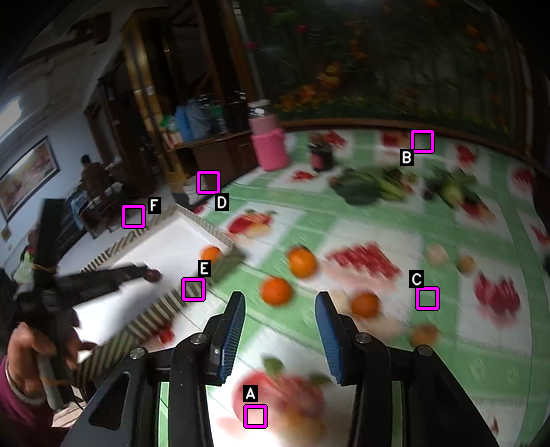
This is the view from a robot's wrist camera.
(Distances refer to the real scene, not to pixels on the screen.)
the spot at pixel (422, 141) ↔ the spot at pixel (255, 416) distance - 61.2 centimetres
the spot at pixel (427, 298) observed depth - 18.3 centimetres
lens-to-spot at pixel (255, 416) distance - 13.7 centimetres
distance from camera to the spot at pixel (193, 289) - 23.8 centimetres
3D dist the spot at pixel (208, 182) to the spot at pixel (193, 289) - 171.2 centimetres
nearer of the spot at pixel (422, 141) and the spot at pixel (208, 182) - the spot at pixel (422, 141)
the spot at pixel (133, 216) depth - 264.0 centimetres
